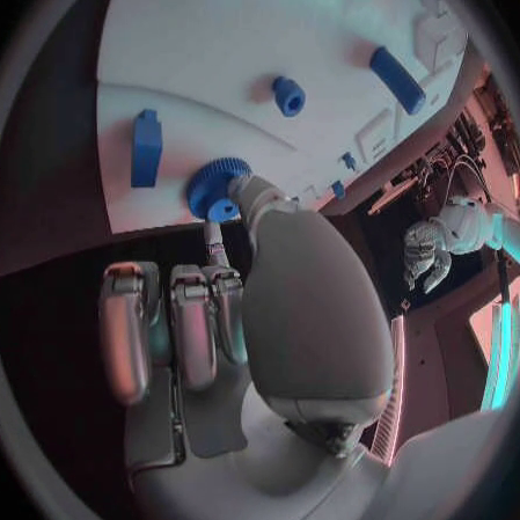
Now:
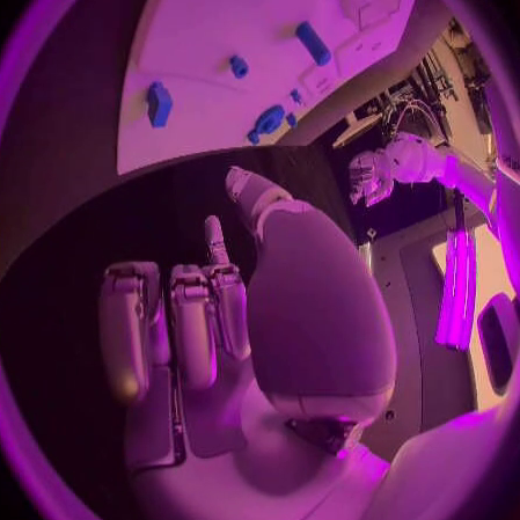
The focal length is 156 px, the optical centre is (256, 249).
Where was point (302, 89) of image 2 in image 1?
[357, 153]
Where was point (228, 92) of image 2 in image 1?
[267, 144]
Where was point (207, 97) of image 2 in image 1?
[236, 149]
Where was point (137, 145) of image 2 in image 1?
[133, 204]
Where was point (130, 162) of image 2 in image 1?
[127, 223]
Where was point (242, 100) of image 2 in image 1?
[286, 159]
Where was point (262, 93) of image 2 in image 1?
[312, 153]
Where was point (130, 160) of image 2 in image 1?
[127, 221]
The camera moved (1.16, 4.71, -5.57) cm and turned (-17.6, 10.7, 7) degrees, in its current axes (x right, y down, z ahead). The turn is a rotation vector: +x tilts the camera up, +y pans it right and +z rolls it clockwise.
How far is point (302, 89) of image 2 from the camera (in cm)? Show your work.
Match in image 1: (357, 153)
Lens distortion: too large to triangulate
Estimated depth ≈ 21.1 cm
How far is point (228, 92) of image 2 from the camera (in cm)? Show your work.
Match in image 1: (267, 144)
Lens distortion: too large to triangulate
Estimated depth ≈ 14.1 cm
